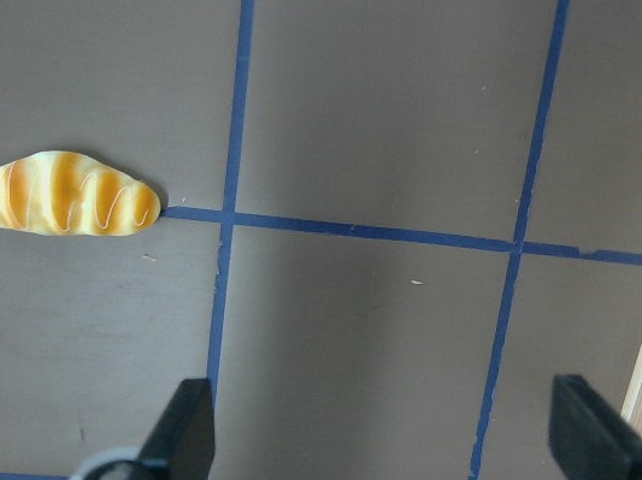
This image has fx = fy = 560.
**So how far away from us is the surface at (553, 226) in this picture?**
Roughly 18.0 inches.

**Of the surface at (187, 475) and the surface at (327, 119), which is a longer way from the camera?**
The surface at (327, 119).

**What is the true 3D distance from the surface at (553, 226) to the surface at (327, 119)?**
Roughly 8.1 inches.

